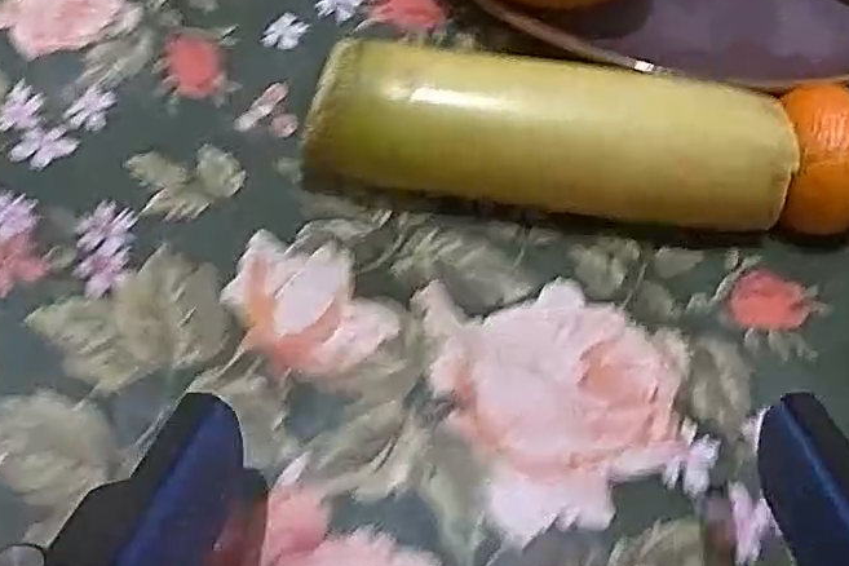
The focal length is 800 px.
**If the gripper were directly over the long yellow fruit at <397, 116> but should be over the small orange at <841, 169>, which way should it shift to correct the error, left or right?**
right

**If the long yellow fruit at <397, 116> and the small orange at <841, 169> are sorted by x with reverse=True, which ends up last, the long yellow fruit at <397, 116> or the small orange at <841, 169>?**
the long yellow fruit

**Suppose the dark plate at <763, 23> and a cup placed at the exact middle of the image trade positions. Which way does the dark plate at <763, 23> travel, left or right?**
left

